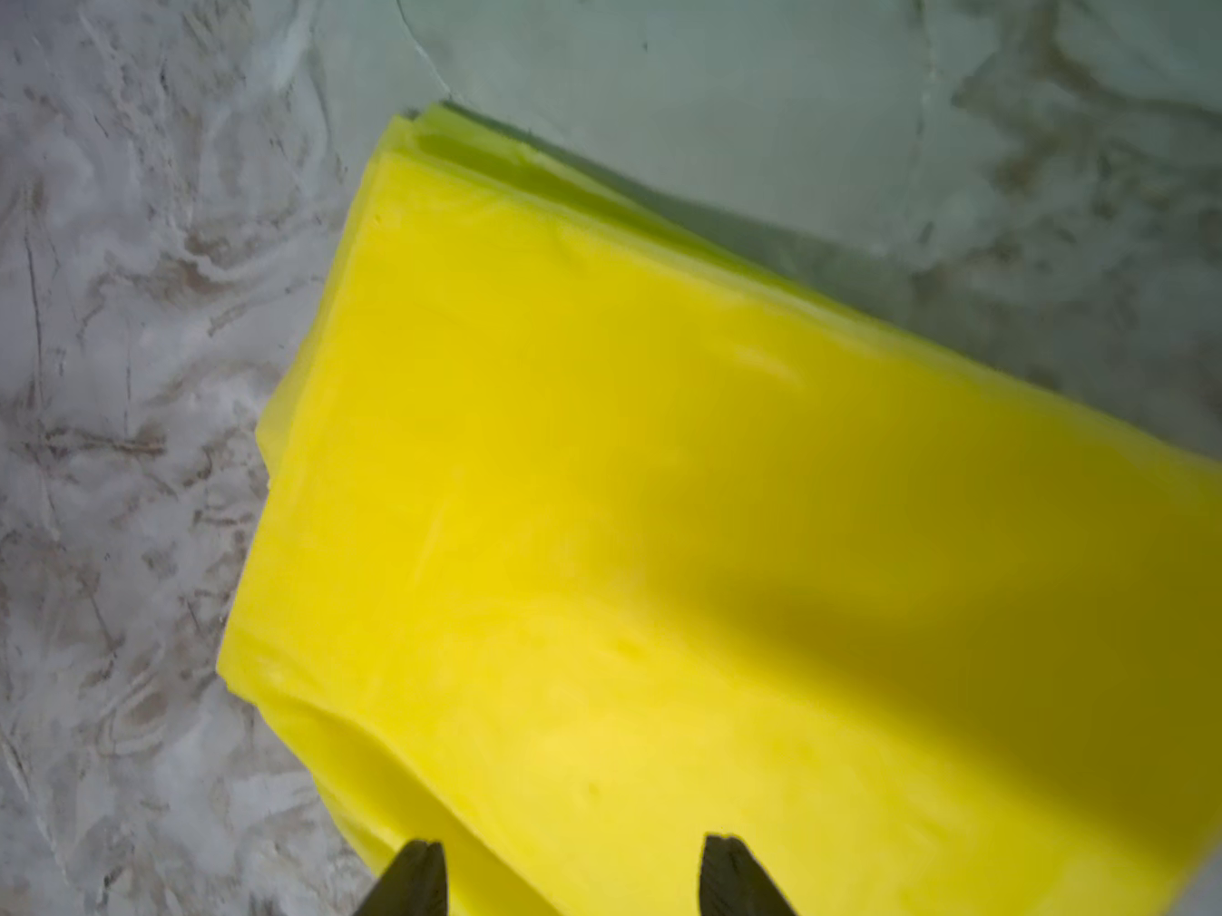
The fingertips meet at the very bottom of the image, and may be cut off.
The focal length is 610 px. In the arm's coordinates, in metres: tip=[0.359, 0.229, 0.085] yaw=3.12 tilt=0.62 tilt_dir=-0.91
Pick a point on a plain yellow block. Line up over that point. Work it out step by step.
Plain yellow block: at (689, 561)
Spot straight below the gripper: (677, 751)
Offset right in the image: about 0.003 m
Offset up in the image: about 0.043 m
Image right, in the arm's axes = (cos(yaw), sin(yaw)) = (cos(3.12), sin(3.12)) = (-1.000, 0.022)
Image up, in the arm's axes = (-sin(yaw), cos(yaw)) = (-0.022, -1.000)
Move = offset right * image right + offset up * image up = 0.003 * (-1.000, 0.022) + 0.043 * (-0.022, -1.000) = (-0.004, -0.043) m
Goal = tip + move = (0.359, 0.229) + (-0.004, -0.043) = (0.355, 0.186) m
Distance to move = sqrt((-0.004)^2 + (-0.043)^2) = 0.043 m
Lined up already (within 0.02 m)? 0.043 >= 0.02, so no
